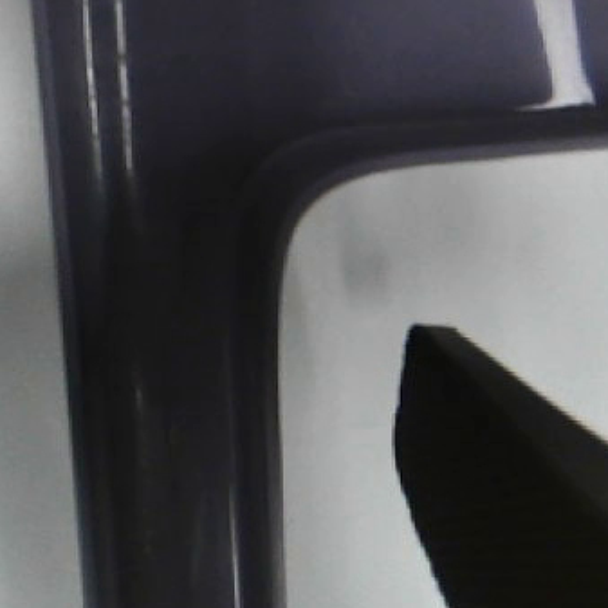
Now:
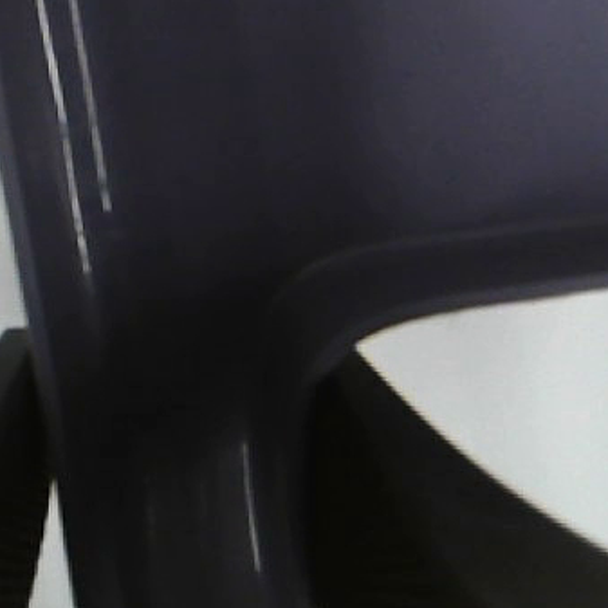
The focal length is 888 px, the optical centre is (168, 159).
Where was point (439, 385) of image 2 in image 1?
[553, 349]
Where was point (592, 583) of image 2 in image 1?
on the gripper
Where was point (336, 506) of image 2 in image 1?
on the gripper
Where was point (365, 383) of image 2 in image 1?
on the gripper
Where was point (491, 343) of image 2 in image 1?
out of view
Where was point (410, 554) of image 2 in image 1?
on the gripper
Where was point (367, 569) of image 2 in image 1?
on the gripper
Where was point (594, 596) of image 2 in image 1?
on the gripper
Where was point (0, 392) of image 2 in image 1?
on the gripper
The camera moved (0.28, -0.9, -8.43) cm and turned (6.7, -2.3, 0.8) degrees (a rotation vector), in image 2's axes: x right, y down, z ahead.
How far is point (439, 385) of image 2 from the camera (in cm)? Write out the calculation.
In image 1: (553, 349)
Lens distortion: small
Corrected for the turn = (553, 349) rotated by (-6.7, 2.3, -0.8) degrees = (613, 460)
Parallax in x = 613 - 439 = 174 px
Pixels from centre = 613 - 168 = 445 px
Depth = (focal length × move right - pixels from centre × move ahead) / parallax = (888 × 0.28 - 445 × (-8.43)) / 174 = (248.64 - (-3751.35)) / 174 = 3999.99 / 174 = 23.0 cm
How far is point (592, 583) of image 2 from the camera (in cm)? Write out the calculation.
In image 1: it moves with the camera, so can't triangulate
Estimated depth ≈ 6.5 cm
